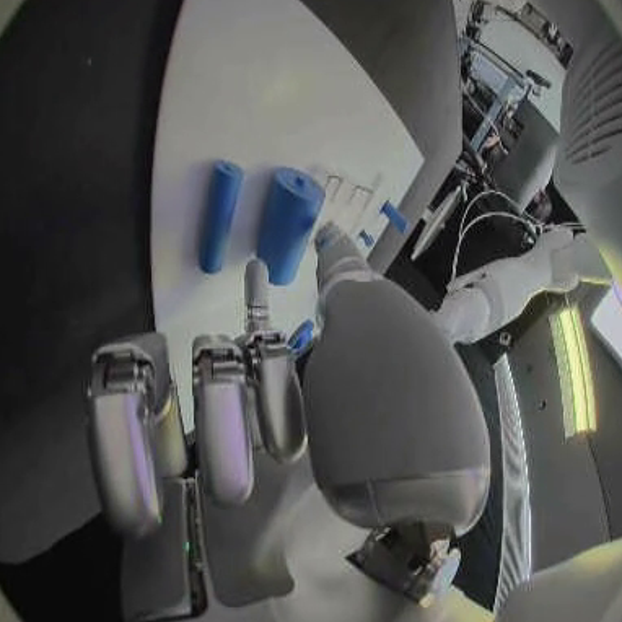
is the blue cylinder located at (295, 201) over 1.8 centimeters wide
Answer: yep
